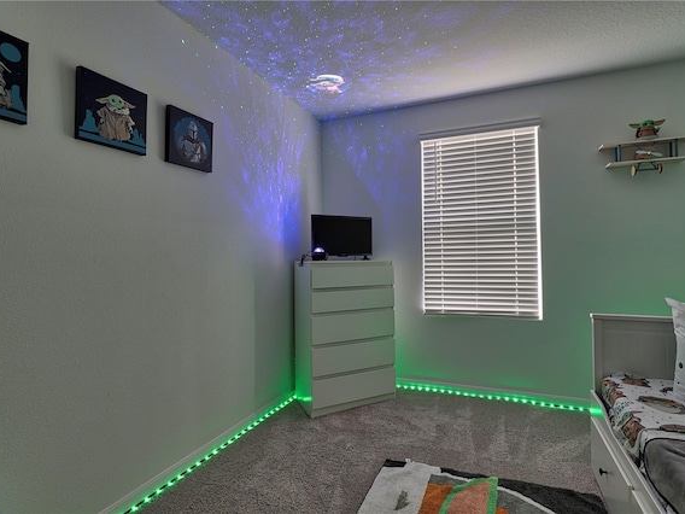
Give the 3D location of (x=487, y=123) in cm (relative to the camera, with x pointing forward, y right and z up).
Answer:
(279, 116, 106)

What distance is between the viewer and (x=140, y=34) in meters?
1.73

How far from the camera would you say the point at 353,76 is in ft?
8.27

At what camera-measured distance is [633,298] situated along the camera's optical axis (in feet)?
7.91

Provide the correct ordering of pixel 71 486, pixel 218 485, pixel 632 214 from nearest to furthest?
pixel 71 486 < pixel 218 485 < pixel 632 214

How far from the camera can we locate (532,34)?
2.01 metres

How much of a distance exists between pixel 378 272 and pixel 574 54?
1.95 m

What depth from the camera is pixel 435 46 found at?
2.14 metres

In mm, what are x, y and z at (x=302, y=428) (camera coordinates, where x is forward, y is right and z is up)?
(2354, -264, -1138)

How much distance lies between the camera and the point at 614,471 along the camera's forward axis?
4.57 feet

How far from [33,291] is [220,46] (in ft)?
5.49

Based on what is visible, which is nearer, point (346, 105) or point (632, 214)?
point (632, 214)

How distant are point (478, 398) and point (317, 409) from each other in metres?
1.27

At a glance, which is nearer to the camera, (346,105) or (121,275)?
(121,275)

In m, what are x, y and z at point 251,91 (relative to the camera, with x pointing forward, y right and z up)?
(2.47, -0.62, 1.14)

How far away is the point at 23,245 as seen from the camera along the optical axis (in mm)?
1326

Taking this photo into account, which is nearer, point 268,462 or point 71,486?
point 71,486

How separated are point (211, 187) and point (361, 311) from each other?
1365mm

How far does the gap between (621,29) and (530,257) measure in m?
1.50

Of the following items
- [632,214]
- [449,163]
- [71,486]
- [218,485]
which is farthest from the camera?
[449,163]

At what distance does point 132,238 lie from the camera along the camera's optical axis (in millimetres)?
1694

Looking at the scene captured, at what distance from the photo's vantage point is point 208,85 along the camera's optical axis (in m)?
2.11

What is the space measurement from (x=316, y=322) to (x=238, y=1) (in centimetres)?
193
